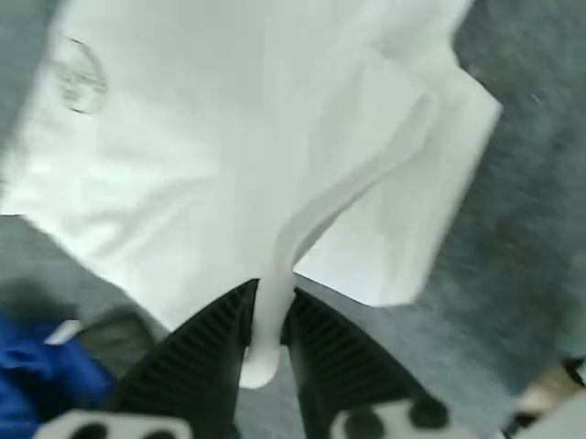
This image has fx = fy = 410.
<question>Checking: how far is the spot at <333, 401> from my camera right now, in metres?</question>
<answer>0.084</answer>
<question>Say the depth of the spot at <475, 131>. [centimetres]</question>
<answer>19.2</answer>
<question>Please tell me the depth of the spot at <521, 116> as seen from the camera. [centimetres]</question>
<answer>19.2</answer>
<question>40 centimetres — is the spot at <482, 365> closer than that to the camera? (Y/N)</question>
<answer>Y.</answer>
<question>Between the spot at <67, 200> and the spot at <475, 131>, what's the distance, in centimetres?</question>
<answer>20.8</answer>
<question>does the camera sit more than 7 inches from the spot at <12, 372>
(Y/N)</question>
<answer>Y.</answer>
